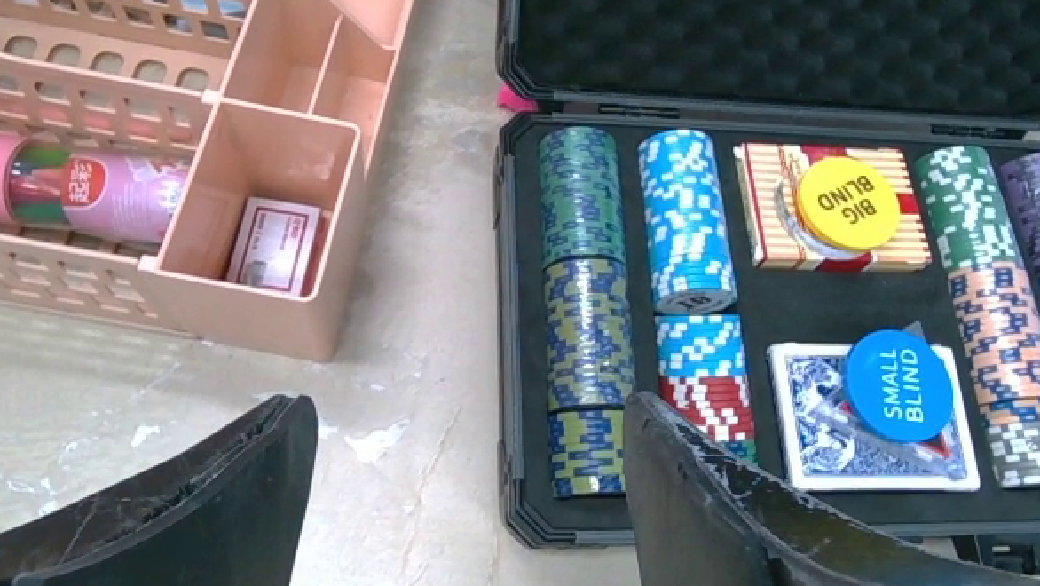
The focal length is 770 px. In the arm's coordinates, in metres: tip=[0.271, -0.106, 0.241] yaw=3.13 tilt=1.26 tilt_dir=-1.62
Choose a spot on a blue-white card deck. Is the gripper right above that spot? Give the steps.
Blue-white card deck: at (826, 435)
Spot straight below the gripper: (420, 536)
Error right in the image ≈ 0.174 m
Error up in the image ≈ 0.039 m
Image right, in the arm's axes = (cos(yaw), sin(yaw)) = (cos(3.13), sin(3.13)) = (-1.000, 0.012)
Image up, in the arm's axes = (-sin(yaw), cos(yaw)) = (-0.012, -1.000)
Move = error right × image right + error up × image up = 0.174 × (-1.000, 0.012) + 0.039 × (-0.012, -1.000) = (-0.174, -0.037) m
New position = tip + move = (0.271, -0.106) + (-0.174, -0.037) = (0.097, -0.143) m
Length of the move = √((-0.174)² + (-0.037)²) = 0.178 m
Lined up (within 0.02 m)? 0.178 ≥ 0.02, so no
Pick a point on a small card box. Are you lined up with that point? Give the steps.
Small card box: at (272, 245)
Spot straight below the gripper: (420, 536)
Error right in the image ≈ -0.081 m
Error up in the image ≈ 0.134 m
Image right, in the arm's axes = (cos(yaw), sin(yaw)) = (cos(3.13), sin(3.13)) = (-1.000, 0.012)
Image up, in the arm's axes = (-sin(yaw), cos(yaw)) = (-0.012, -1.000)
Move = error right × image right + error up × image up = -0.081 × (-1.000, 0.012) + 0.134 × (-0.012, -1.000) = (0.079, -0.135) m
New position = tip + move = (0.271, -0.106) + (0.079, -0.135) = (0.350, -0.241) m
Length of the move = √(0.079² + (-0.135)²) = 0.156 m
Lined up (within 0.02 m)? 0.156 ≥ 0.02, so no
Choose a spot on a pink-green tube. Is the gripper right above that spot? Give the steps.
Pink-green tube: at (9, 178)
Spot straight below the gripper: (420, 536)
Error right in the image ≈ -0.197 m
Error up in the image ≈ 0.147 m
Image right, in the arm's axes = (cos(yaw), sin(yaw)) = (cos(3.13), sin(3.13)) = (-1.000, 0.012)
Image up, in the arm's axes = (-sin(yaw), cos(yaw)) = (-0.012, -1.000)
Move = error right × image right + error up × image up = -0.197 × (-1.000, 0.012) + 0.147 × (-0.012, -1.000) = (0.195, -0.149) m
New position = tip + move = (0.271, -0.106) + (0.195, -0.149) = (0.466, -0.255) m
Length of the move = √(0.195² + (-0.149)²) = 0.245 m
Lined up (within 0.02 m)? 0.245 ≥ 0.02, so no
